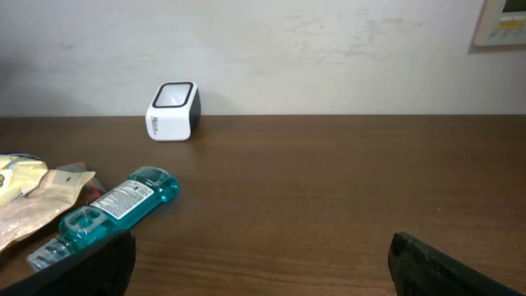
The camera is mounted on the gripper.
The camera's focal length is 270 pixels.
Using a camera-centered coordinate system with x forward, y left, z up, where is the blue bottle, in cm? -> (31.4, 17.4, -7.9)
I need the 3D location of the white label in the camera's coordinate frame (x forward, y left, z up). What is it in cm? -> (34.2, 16.8, -6.0)
